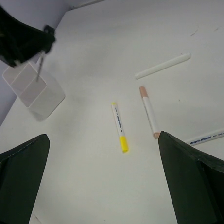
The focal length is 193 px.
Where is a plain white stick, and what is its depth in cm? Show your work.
Position in the image: (163, 67)
Edge pixels: (135, 77), (191, 55)
Apparent size = sqrt((191 - 135)^2 + (77 - 55)^2) = 60 px
Actual size ≈ 12.2 cm
Distance = focal length * actual size / apparent size = 193 * 12.2 / 60 = 39.2 cm
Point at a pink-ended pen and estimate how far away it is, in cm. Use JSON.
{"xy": [149, 112], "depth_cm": 37.1}
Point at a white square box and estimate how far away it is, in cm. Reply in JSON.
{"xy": [34, 89], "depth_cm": 56.2}
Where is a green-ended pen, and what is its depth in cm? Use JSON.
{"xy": [213, 135], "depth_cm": 29.1}
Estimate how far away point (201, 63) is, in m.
0.36
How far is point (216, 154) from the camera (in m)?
0.28
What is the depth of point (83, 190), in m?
0.39
